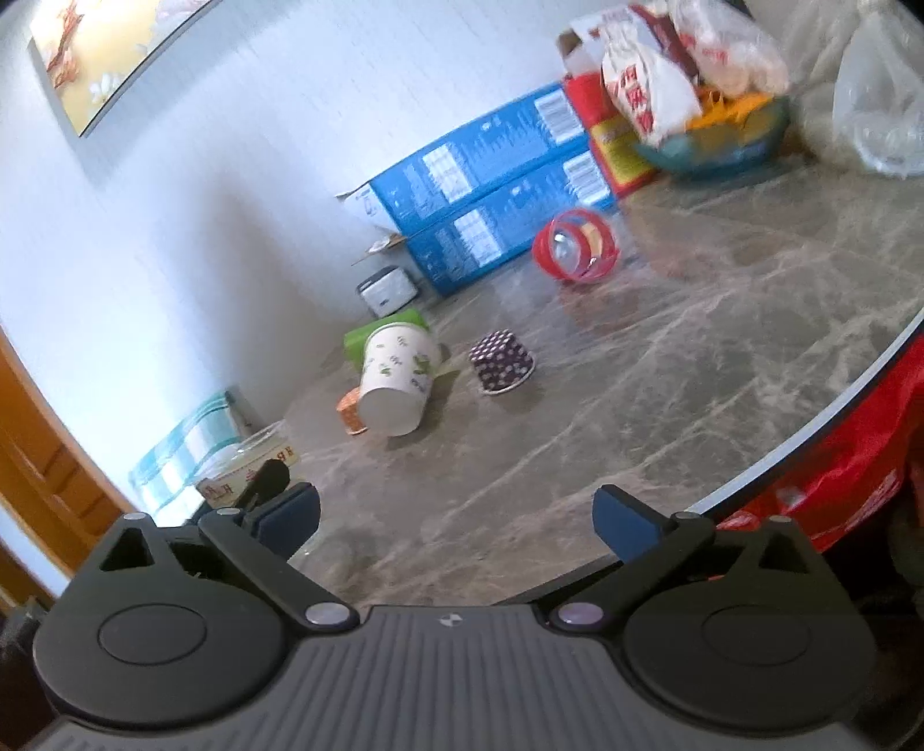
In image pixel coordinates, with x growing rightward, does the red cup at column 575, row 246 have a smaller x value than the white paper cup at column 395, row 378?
no
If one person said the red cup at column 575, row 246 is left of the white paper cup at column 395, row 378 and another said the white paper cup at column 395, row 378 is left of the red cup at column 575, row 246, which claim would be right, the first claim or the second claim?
the second claim
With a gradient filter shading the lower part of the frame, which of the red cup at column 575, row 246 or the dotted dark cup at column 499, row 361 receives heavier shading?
the dotted dark cup
